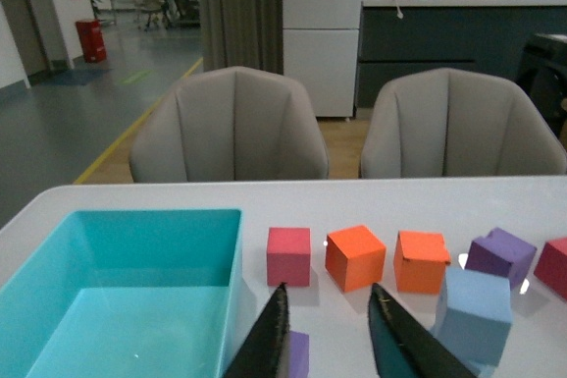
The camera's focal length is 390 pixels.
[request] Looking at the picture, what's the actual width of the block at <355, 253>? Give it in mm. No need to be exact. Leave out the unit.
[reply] 87
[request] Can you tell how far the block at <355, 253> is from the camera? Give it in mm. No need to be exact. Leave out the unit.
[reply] 504
